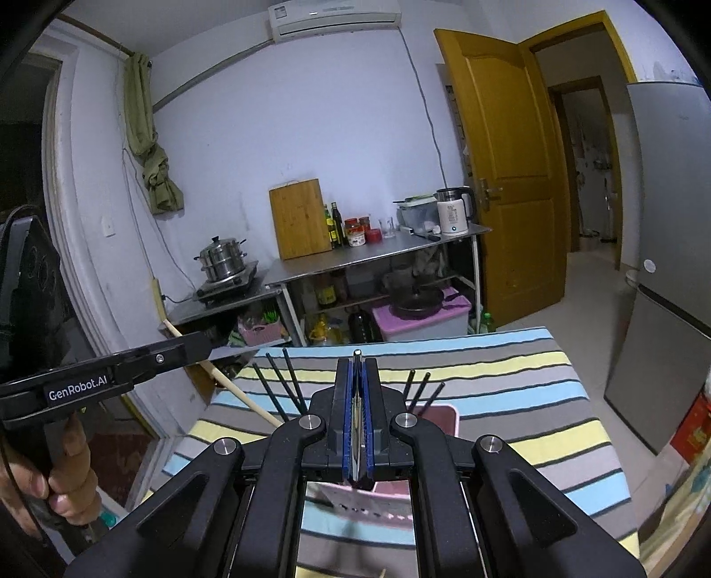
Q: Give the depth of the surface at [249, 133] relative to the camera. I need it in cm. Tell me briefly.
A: Measured from the camera, the surface at [249, 133] is 135.5 cm away.
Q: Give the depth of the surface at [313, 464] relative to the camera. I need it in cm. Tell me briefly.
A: Measured from the camera, the surface at [313, 464] is 6.3 cm away.
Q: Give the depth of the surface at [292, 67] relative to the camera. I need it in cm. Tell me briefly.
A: Measured from the camera, the surface at [292, 67] is 121.8 cm away.
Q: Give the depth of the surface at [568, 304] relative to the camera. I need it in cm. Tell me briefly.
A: Measured from the camera, the surface at [568, 304] is 164.6 cm away.
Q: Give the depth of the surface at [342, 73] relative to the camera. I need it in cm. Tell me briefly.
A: Measured from the camera, the surface at [342, 73] is 127.4 cm away.
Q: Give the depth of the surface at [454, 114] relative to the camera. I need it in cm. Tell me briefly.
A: Measured from the camera, the surface at [454, 114] is 143.4 cm away.
